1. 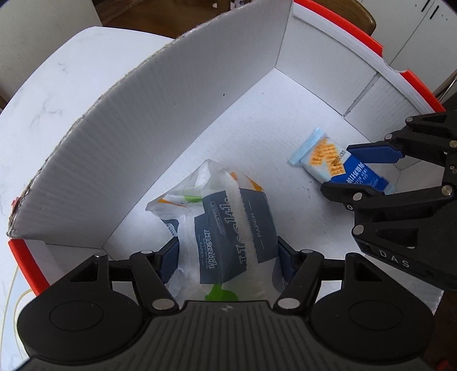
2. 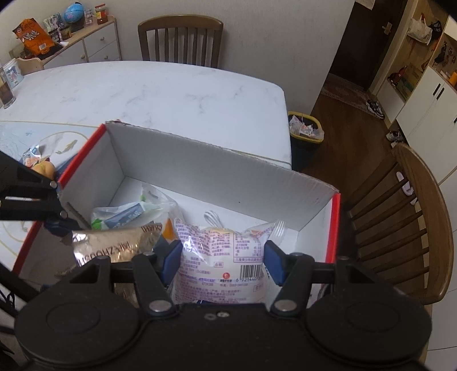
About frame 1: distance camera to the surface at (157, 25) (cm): 130.3
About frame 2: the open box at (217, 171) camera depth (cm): 23.9
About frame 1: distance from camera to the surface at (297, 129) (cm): 20.3
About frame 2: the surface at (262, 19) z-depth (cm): 77.5
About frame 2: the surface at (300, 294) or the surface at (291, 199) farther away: surface at (291, 199)
